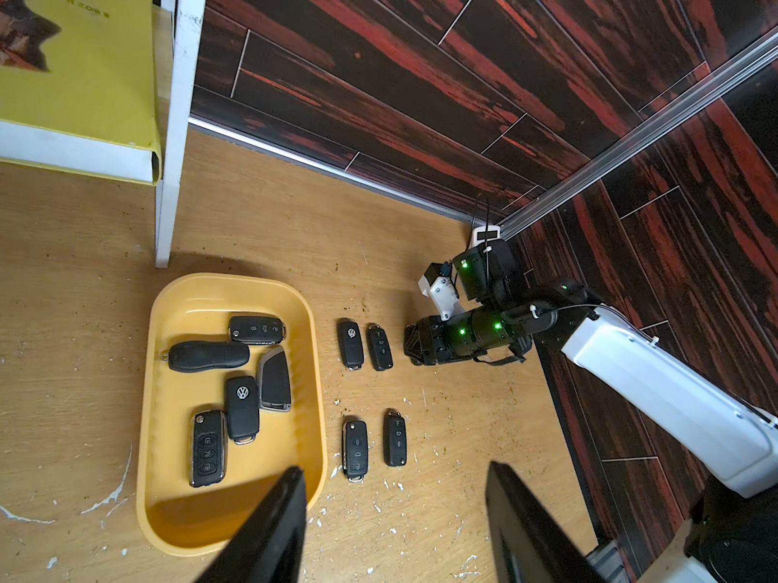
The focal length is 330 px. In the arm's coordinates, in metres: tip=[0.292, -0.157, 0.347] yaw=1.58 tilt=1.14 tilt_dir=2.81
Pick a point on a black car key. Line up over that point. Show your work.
Black car key: at (242, 397)
Going straight down, the gripper lands at: (192, 503)
Gap right in the picture ≈ 0.020 m
Gap up in the picture ≈ 0.097 m
Picture right, in the arm's axes = (cos(yaw), sin(yaw)) = (cos(1.58), sin(1.58)) = (-0.009, 1.000)
Picture up, in the arm's axes = (-sin(yaw), cos(yaw)) = (-1.000, -0.009)
Move = gap right · picture right + gap up · picture up = 0.020 · (-0.009, 1.000) + 0.097 · (-1.000, -0.009) = (-0.097, 0.019) m
Target = tip + move = (0.292, -0.157) + (-0.097, 0.019) = (0.195, -0.138) m
Distance to move = √((-0.097)² + 0.019²) = 0.099 m
Lined up before moving (within 0.02 m)? 0.099 ≥ 0.02, so no
